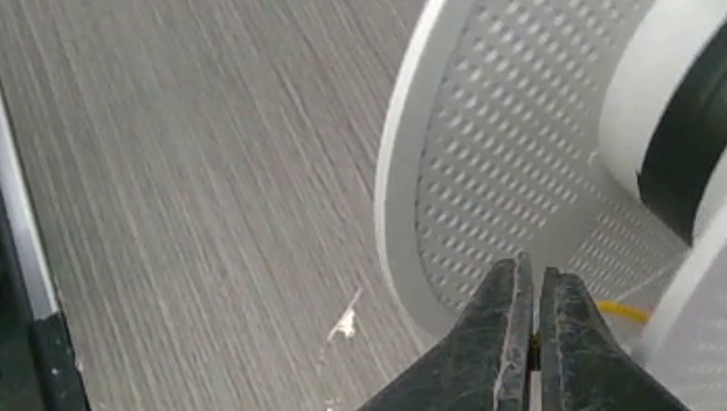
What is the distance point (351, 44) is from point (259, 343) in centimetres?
14.4

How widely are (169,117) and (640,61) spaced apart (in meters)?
0.284

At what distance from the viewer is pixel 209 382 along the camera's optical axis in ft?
1.193

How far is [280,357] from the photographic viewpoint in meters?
0.361

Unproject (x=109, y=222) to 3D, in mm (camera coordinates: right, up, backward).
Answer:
(-103, -7, -408)

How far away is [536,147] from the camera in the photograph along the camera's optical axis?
0.609ft

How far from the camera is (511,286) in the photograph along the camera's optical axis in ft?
0.425

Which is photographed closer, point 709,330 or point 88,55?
point 709,330

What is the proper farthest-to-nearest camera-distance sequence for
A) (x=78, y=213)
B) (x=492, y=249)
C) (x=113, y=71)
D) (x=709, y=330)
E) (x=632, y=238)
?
(x=113, y=71)
(x=78, y=213)
(x=632, y=238)
(x=492, y=249)
(x=709, y=330)

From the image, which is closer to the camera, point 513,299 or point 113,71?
point 513,299

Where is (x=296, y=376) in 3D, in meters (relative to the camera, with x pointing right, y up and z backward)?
(-0.023, -0.065, -0.356)

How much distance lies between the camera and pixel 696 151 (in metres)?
0.177

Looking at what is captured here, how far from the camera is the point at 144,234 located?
1.318 ft

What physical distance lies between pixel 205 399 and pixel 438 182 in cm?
21.3

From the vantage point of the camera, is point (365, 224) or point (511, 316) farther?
point (365, 224)

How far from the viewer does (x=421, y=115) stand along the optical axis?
0.534 feet

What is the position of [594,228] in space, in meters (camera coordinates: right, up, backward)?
(0.057, -0.006, -0.216)

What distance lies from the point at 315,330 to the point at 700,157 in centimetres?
21.4

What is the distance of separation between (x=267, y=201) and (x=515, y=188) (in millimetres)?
217

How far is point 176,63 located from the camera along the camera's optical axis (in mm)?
441

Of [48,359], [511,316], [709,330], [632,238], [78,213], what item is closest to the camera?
[511,316]

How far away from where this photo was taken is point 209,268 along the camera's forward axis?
38.7cm

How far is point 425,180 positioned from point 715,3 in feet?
0.224
